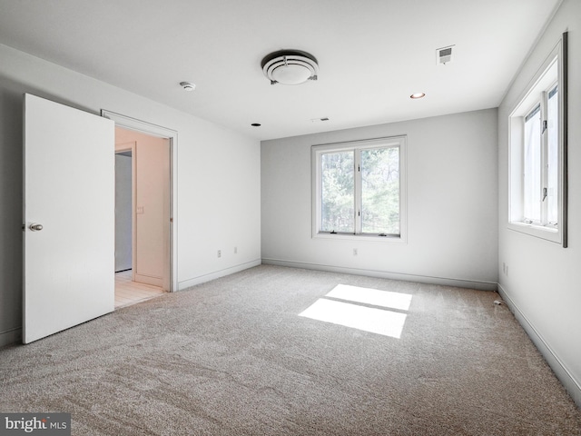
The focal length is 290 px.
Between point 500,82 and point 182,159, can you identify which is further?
point 182,159

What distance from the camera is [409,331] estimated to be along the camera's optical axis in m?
2.62

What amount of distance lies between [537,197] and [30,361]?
14.9 feet

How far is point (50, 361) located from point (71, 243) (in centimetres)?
103

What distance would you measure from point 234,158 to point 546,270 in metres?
4.33

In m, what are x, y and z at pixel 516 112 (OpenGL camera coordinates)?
(2.40, 1.12, -3.02)

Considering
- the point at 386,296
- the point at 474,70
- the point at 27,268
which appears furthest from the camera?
the point at 386,296

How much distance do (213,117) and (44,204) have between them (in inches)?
97.2

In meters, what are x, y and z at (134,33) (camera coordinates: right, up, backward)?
(-1.20, 1.42, -2.19)

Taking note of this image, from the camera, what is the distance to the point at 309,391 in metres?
1.76

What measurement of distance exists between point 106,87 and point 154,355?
2.79m

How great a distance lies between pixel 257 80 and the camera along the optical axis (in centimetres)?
301

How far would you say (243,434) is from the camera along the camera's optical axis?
142cm

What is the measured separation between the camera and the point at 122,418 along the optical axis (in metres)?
1.53

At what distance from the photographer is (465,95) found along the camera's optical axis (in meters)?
3.42

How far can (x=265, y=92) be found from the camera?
3311mm

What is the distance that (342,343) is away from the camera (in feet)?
7.88

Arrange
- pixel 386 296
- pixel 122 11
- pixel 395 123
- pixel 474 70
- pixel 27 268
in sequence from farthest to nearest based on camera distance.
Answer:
pixel 395 123 → pixel 386 296 → pixel 474 70 → pixel 27 268 → pixel 122 11

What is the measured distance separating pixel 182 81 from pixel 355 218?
3.29 metres

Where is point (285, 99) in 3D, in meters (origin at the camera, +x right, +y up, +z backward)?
(-0.06, 1.47, -3.54)

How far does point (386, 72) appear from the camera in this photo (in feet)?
9.30

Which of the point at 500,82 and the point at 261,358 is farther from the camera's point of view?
the point at 500,82

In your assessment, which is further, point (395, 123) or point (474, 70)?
point (395, 123)
